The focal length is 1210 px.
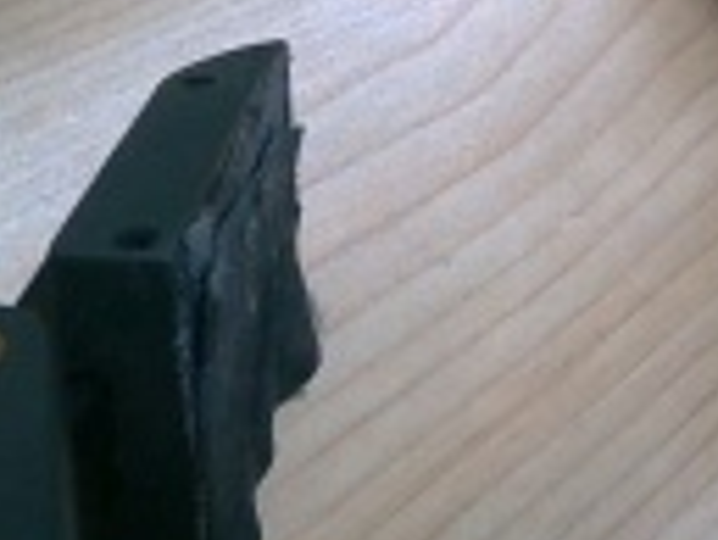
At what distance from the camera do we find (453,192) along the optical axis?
166mm

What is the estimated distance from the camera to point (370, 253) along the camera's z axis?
160 millimetres

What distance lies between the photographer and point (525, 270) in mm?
167

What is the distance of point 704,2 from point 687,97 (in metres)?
0.02

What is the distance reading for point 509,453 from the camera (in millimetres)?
160

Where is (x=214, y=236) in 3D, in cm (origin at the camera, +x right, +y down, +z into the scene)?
(-1.0, -0.2, 8.3)

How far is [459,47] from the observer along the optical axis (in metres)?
0.17

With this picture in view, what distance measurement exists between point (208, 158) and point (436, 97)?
8.7 cm

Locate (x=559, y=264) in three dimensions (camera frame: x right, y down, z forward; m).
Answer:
(0.028, -0.001, 0.168)

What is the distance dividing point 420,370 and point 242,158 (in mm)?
73

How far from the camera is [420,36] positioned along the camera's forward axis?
170mm

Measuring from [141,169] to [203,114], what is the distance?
0.033ft

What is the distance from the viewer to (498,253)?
0.545 ft

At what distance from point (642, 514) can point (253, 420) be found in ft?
0.29

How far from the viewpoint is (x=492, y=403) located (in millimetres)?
161

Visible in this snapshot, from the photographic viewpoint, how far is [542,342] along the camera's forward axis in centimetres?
16.5

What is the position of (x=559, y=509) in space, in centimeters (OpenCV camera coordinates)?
(2.6, 3.1, 16.0)
